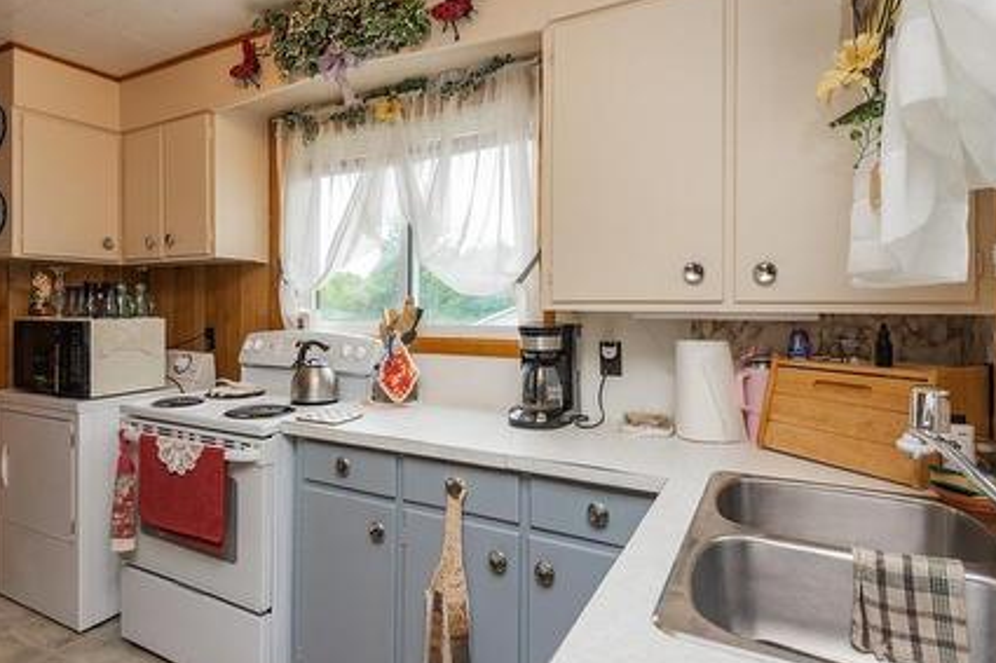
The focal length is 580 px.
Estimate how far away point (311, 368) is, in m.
2.193
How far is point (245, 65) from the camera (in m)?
2.336
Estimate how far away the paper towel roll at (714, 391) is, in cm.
158.1
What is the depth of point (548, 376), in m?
1.790
